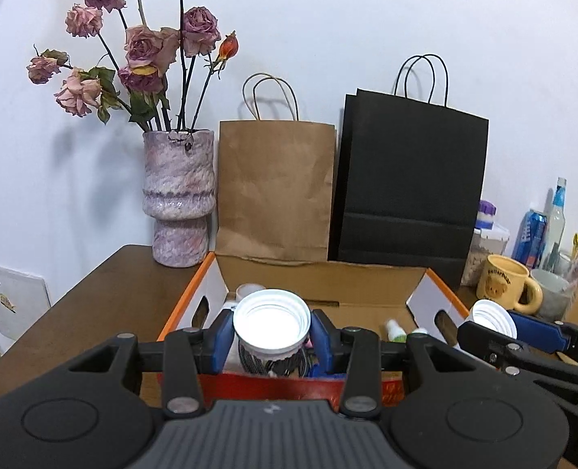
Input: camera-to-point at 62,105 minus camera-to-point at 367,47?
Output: -0.181 meters
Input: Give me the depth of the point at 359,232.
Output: 0.495 meters
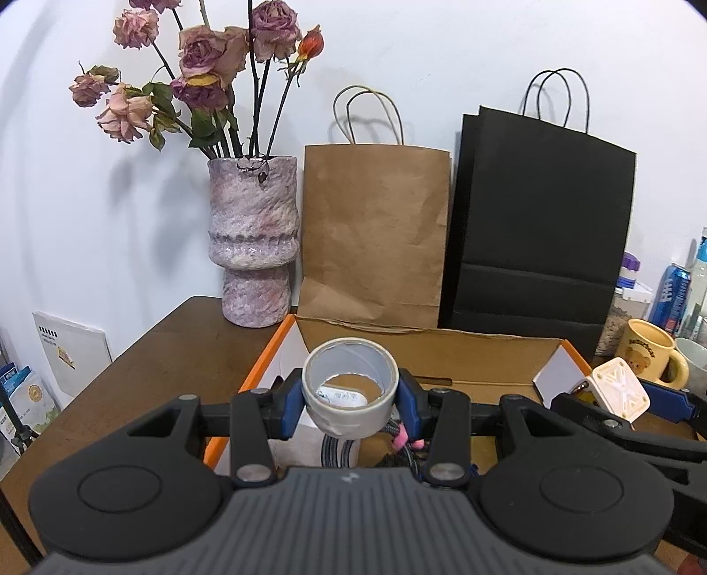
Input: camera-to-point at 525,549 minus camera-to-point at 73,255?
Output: -0.572 meters
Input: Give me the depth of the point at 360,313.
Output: 0.472 meters
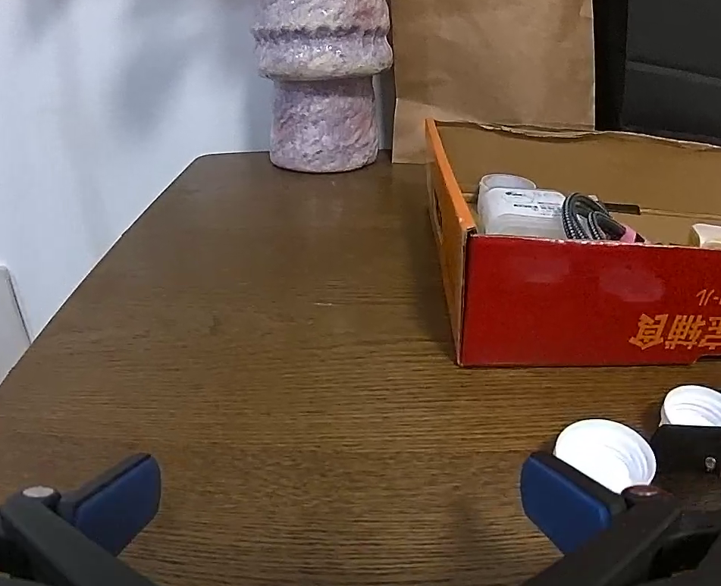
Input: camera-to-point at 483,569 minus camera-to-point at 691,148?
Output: -0.251 meters
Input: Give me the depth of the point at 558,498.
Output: 0.114 meters
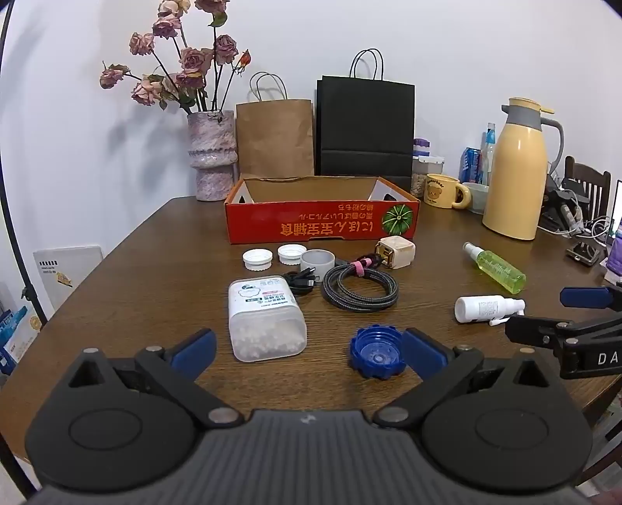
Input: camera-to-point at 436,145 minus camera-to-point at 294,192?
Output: 0.159 meters
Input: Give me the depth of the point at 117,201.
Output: 0.808 meters
